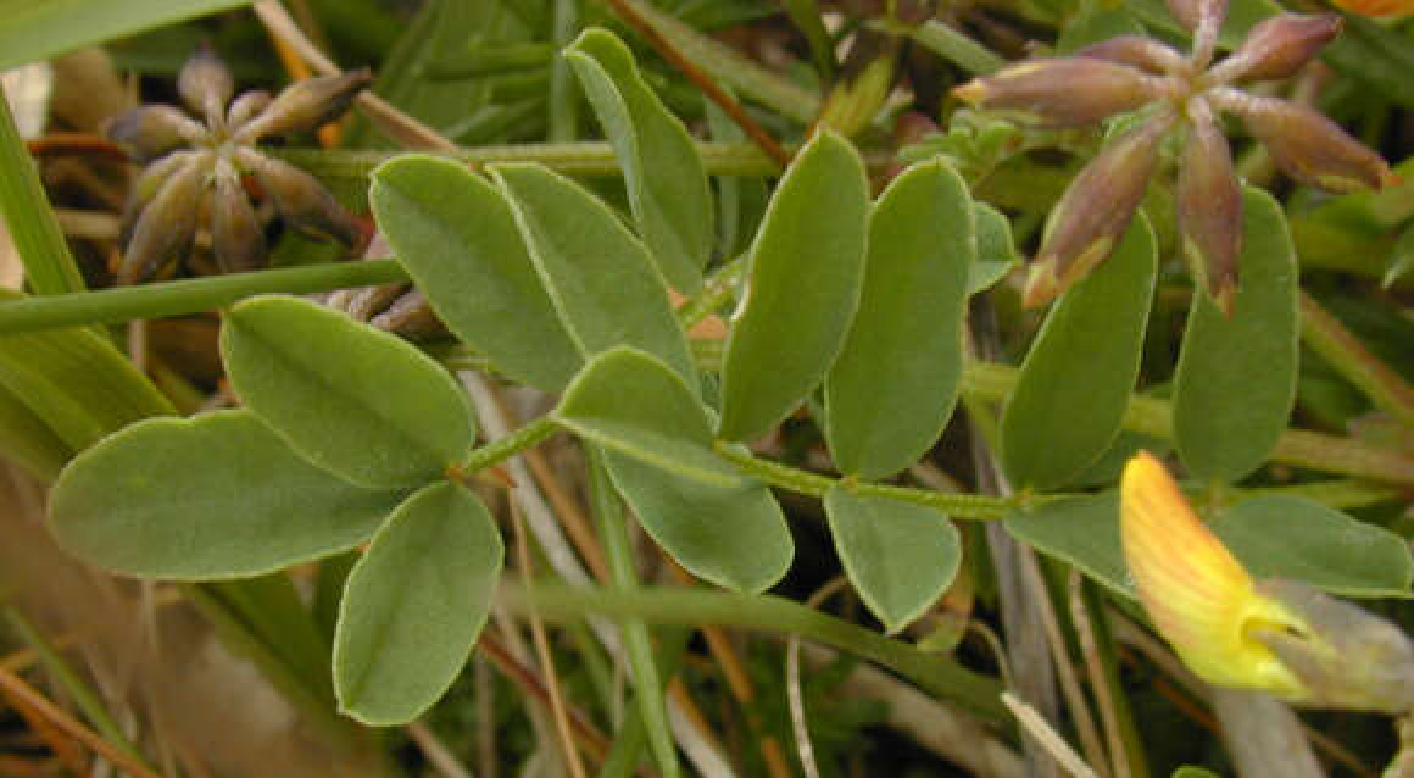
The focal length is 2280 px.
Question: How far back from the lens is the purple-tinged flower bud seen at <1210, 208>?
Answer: ~8.1 centimetres

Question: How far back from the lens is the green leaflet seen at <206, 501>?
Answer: ~8.1 centimetres

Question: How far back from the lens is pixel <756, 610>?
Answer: ~9.2 centimetres

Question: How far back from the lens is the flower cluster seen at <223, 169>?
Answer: ~9.8 centimetres

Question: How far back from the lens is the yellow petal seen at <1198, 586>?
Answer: ~7.3 centimetres

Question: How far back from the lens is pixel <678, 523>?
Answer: ~8.1 centimetres

